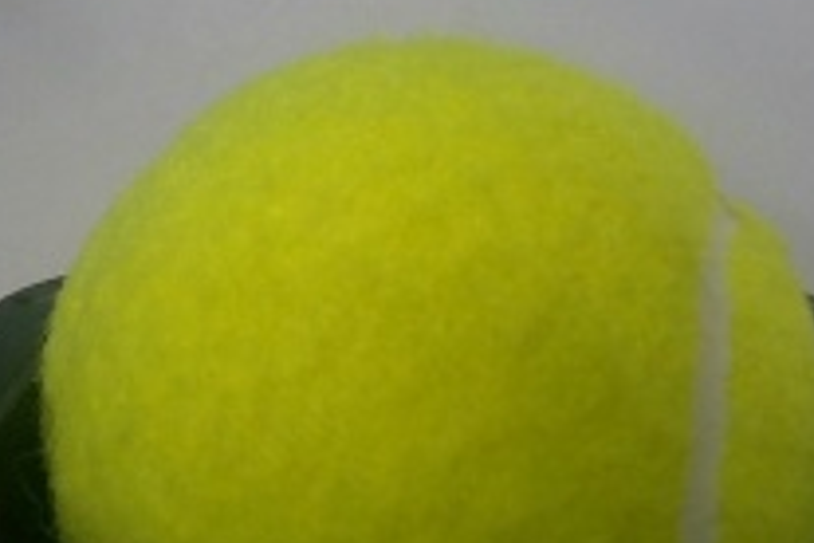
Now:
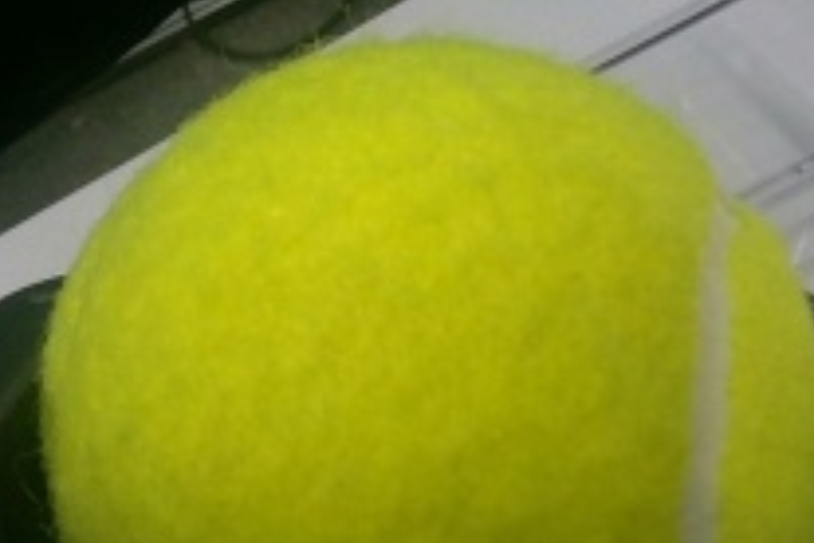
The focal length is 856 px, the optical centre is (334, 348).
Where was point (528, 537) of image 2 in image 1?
moved
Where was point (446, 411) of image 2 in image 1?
moved
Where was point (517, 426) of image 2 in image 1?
moved
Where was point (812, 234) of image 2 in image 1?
out of view
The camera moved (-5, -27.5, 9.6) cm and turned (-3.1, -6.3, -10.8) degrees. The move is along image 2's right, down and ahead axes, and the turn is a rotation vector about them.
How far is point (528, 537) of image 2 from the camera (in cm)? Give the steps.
In image 1: it moved, so can't triangulate
Depth ≈ 5.8 cm
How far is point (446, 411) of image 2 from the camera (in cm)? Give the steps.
In image 1: it moved, so can't triangulate
Depth ≈ 5.7 cm
